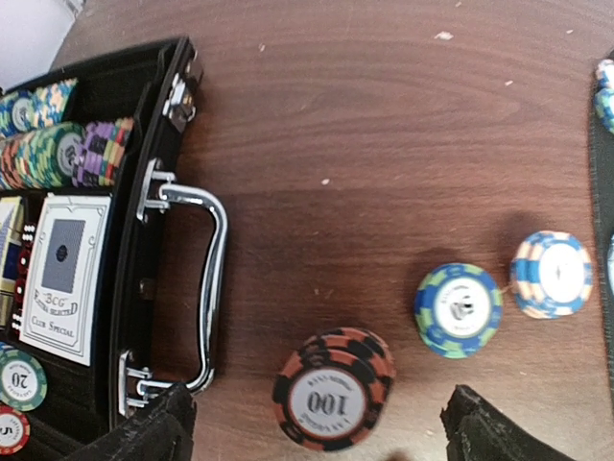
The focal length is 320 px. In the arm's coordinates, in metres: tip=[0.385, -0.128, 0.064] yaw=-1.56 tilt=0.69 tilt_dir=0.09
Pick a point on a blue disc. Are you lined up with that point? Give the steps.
Blue disc: at (459, 303)
Going straight down, the gripper lands at: (321, 398)
Offset right in the image: about 0.060 m
Offset up in the image: about 0.034 m
Image right, in the arm's axes = (cos(yaw), sin(yaw)) = (cos(-1.56), sin(-1.56)) = (0.011, -1.000)
Image up, in the arm's axes = (-sin(yaw), cos(yaw)) = (1.000, 0.011)
Move = offset right * image right + offset up * image up = 0.060 * (0.011, -1.000) + 0.034 * (1.000, 0.011) = (0.035, -0.060) m
Target = tip + move = (0.385, -0.128) + (0.035, -0.060) = (0.420, -0.188) m
Length of the move = sqrt(0.035^2 + (-0.060)^2) = 0.069 m
Lined up (within 0.02 m)? 0.069 >= 0.02, so no
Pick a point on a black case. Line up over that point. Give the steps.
Black case: at (120, 82)
Going straight down, the gripper lands at: (321, 398)
Offset right in the image: about -0.138 m
Offset up in the image: about 0.177 m
Image right, in the arm's axes = (cos(yaw), sin(yaw)) = (cos(-1.56), sin(-1.56)) = (0.011, -1.000)
Image up, in the arm's axes = (-sin(yaw), cos(yaw)) = (1.000, 0.011)
Move = offset right * image right + offset up * image up = -0.138 * (0.011, -1.000) + 0.177 * (1.000, 0.011) = (0.175, 0.140) m
Target = tip + move = (0.385, -0.128) + (0.175, 0.140) = (0.560, 0.012) m
Length of the move = sqrt(0.175^2 + 0.140^2) = 0.224 m
Lined up before moving (within 0.02 m)? 0.224 >= 0.02, so no
